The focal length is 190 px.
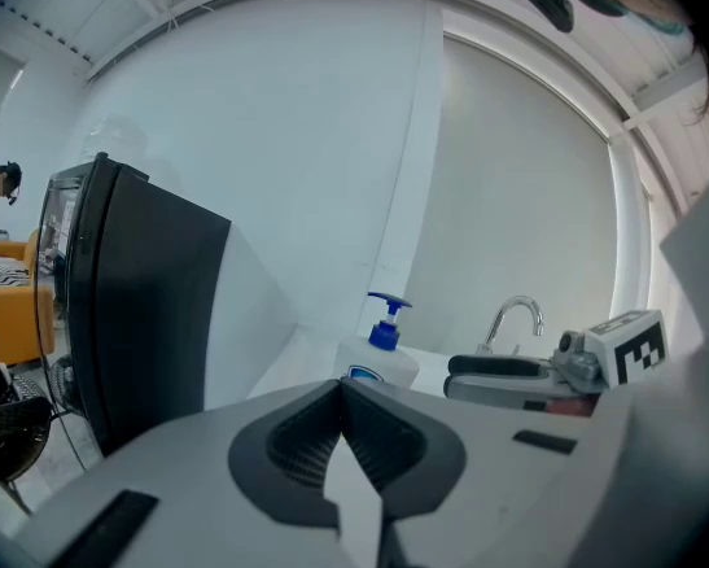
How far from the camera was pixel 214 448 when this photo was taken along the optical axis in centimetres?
4.0

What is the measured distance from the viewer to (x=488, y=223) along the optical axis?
690 millimetres

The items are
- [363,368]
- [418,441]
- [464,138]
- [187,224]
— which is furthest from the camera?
[464,138]

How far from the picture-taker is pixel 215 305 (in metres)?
0.51

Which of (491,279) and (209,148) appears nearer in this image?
(209,148)

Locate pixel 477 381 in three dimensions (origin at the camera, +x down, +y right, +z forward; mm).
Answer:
(74, 94, 128)

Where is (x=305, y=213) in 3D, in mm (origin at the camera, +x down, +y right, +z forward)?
(-193, -133, 503)

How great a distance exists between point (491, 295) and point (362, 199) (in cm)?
62.7

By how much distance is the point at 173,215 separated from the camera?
11.19 inches

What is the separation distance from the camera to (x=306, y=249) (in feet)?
1.67

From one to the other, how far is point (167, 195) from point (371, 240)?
1.543 ft

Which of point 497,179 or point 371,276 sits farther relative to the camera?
point 497,179

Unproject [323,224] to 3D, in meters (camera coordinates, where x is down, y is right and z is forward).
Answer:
(-0.159, -0.082, 0.506)

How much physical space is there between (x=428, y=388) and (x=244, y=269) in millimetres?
560

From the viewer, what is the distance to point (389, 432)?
65 mm

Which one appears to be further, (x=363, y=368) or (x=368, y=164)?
(x=368, y=164)

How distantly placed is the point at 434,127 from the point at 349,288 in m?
0.57

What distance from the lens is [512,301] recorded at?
42.5cm

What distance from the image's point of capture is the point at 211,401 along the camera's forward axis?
52.5cm

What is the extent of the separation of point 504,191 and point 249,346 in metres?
1.14

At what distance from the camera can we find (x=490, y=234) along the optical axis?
692 mm

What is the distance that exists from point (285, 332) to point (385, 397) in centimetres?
49.0

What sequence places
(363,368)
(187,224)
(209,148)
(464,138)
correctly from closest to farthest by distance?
(363,368), (187,224), (209,148), (464,138)
